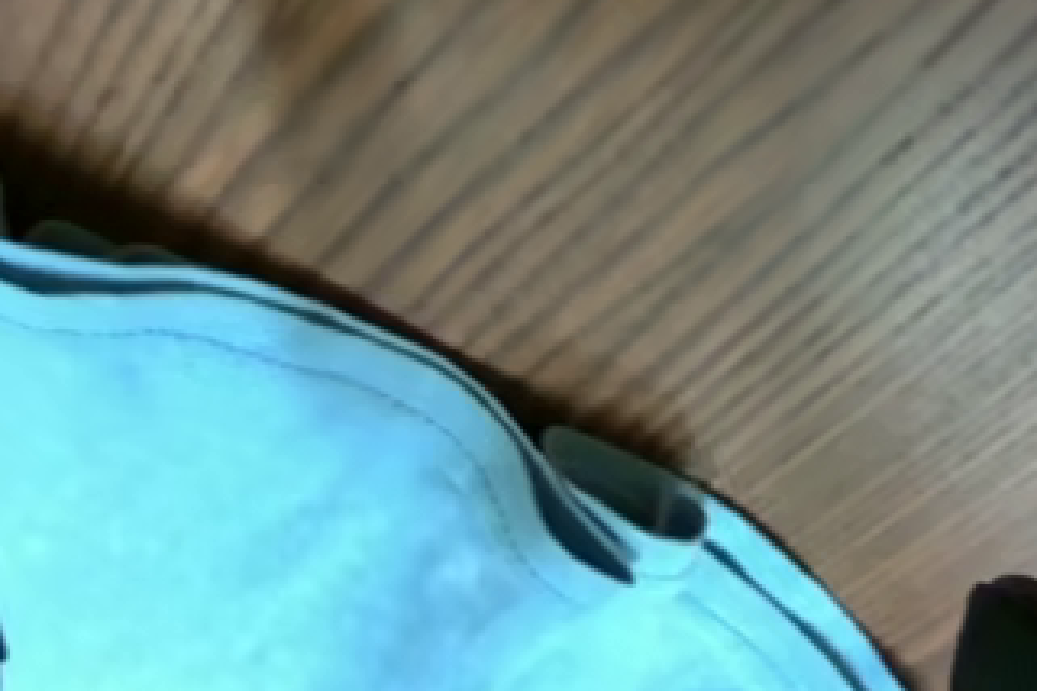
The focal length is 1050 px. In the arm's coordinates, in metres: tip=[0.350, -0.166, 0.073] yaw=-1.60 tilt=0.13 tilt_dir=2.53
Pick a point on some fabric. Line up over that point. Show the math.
Fabric: at (379, 615)
Going straight down, the gripper lands at: (514, 212)
Offset right in the image: about -0.024 m
Offset up in the image: about -0.087 m
Image right, in the arm's axes = (cos(yaw), sin(yaw)) = (cos(-1.60), sin(-1.60)) = (-0.029, -1.000)
Image up, in the arm's axes = (-sin(yaw), cos(yaw)) = (1.000, -0.029)
Move = offset right * image right + offset up * image up = -0.024 * (-0.029, -1.000) + (-0.087) * (1.000, -0.029) = (-0.086, 0.027) m
Goal = tip + move = (0.350, -0.166) + (-0.086, 0.027) = (0.264, -0.139) m
Distance to move = sqrt((-0.086)^2 + 0.027^2) = 0.090 m
Lined up to begin with (within 0.02 m)? 0.090 >= 0.02, so no
